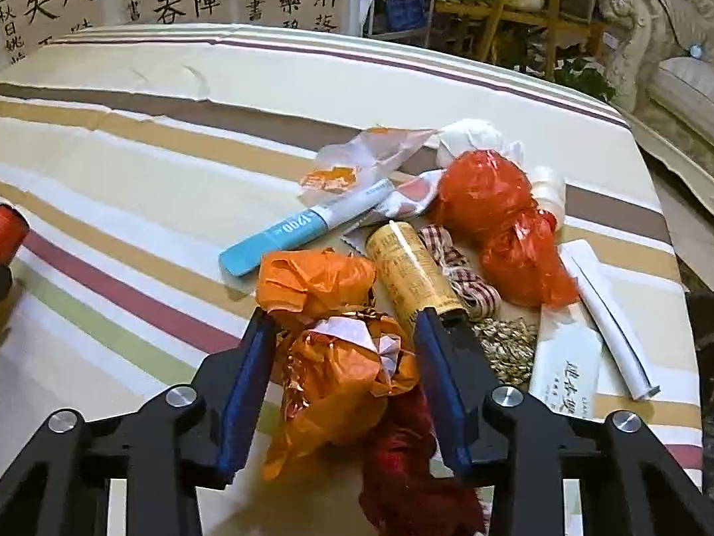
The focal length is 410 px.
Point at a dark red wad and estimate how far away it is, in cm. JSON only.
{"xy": [416, 481], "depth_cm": 9.6}
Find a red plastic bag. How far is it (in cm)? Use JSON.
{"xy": [499, 215], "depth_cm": 16.6}
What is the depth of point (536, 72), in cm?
122.9
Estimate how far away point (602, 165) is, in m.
0.256
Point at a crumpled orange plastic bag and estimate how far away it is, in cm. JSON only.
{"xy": [326, 374], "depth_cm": 10.3}
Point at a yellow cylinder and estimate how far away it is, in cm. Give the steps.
Pixel: (412, 274)
Edges: (383, 291), (436, 263)
Apparent size = √((436 − 383)² + (291 − 263)²) = 60 px
Actual size ≈ 2.4 cm
Distance = focal length × actual size / apparent size = 410 × 2.4 / 60 = 16.4 cm
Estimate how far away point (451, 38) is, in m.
1.418
